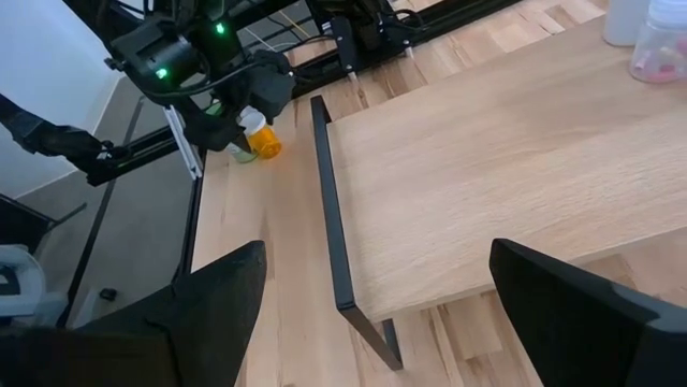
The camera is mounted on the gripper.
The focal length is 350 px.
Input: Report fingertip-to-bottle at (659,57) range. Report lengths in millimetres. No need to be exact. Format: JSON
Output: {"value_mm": 269}
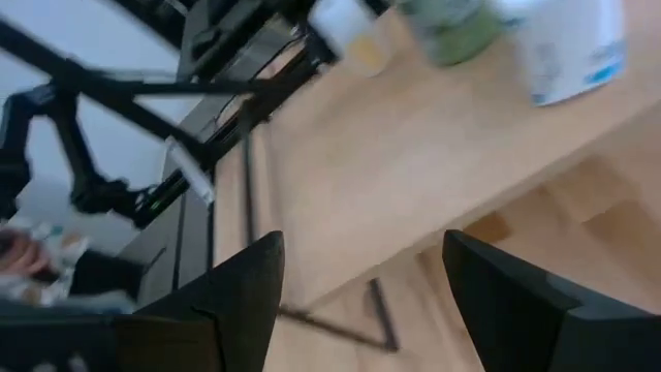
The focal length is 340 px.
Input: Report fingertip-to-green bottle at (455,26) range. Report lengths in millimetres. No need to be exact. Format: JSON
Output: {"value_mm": 144}
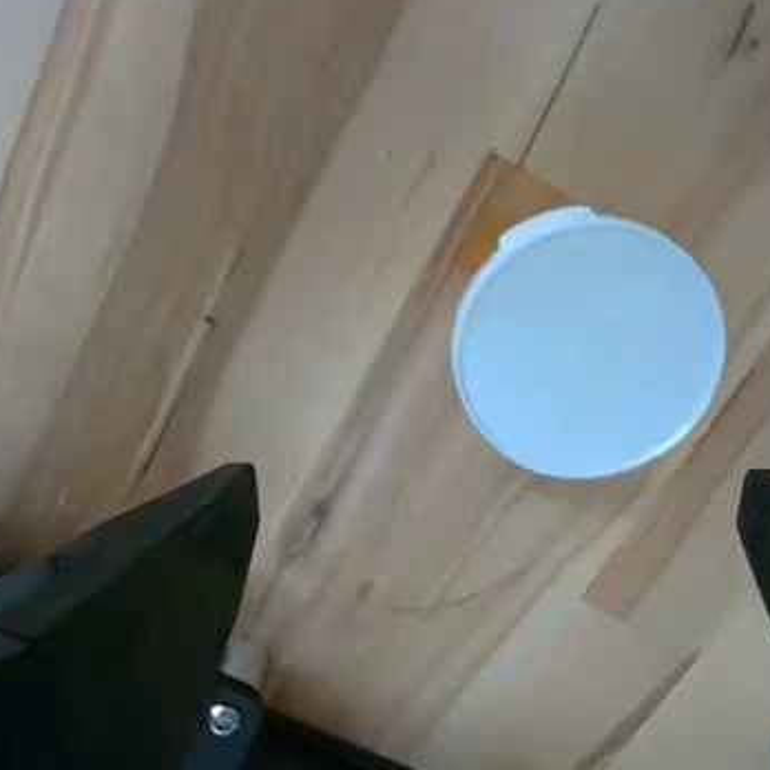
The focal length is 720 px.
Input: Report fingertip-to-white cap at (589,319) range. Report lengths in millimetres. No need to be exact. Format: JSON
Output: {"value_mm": 32}
